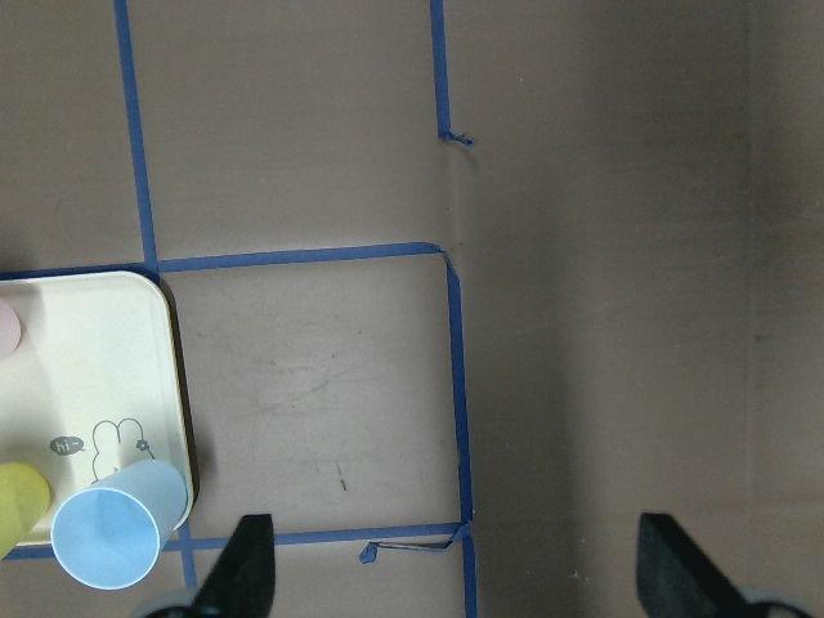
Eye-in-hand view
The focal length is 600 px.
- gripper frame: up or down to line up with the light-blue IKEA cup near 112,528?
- down
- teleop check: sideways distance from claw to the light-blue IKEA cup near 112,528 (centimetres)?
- 25.1 centimetres left
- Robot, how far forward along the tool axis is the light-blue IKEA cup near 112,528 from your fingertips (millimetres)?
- about 289 millimetres
